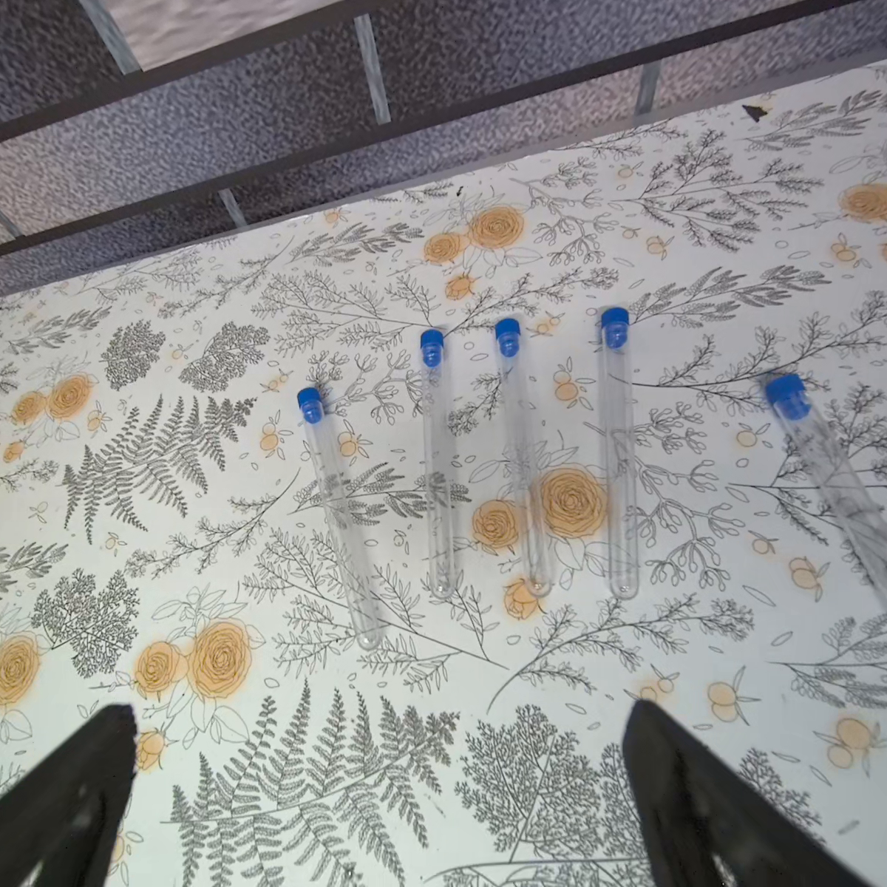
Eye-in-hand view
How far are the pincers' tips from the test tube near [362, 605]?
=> 18.4 cm
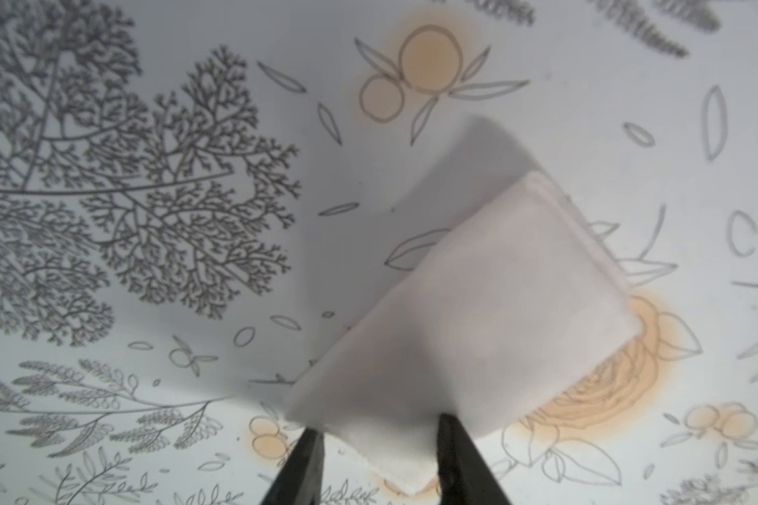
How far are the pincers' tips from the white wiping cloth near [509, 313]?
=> 4.7 cm
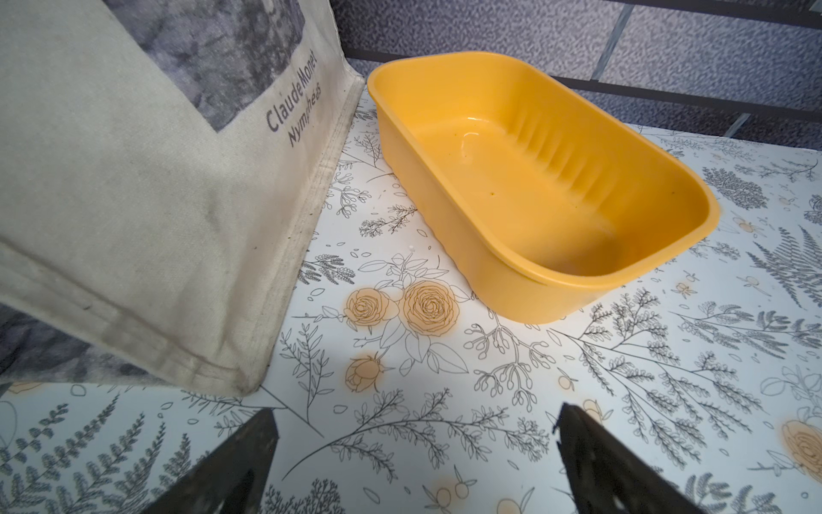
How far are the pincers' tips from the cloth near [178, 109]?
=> 15.4 cm
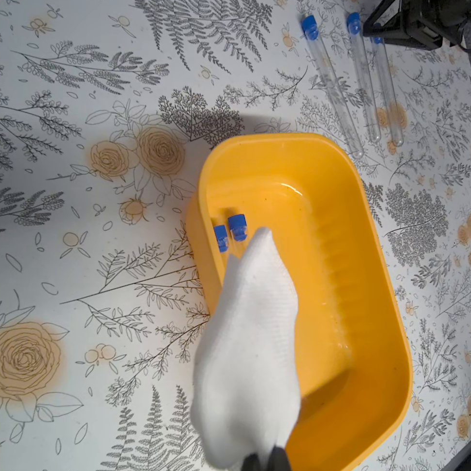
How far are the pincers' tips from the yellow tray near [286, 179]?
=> 27.1 cm
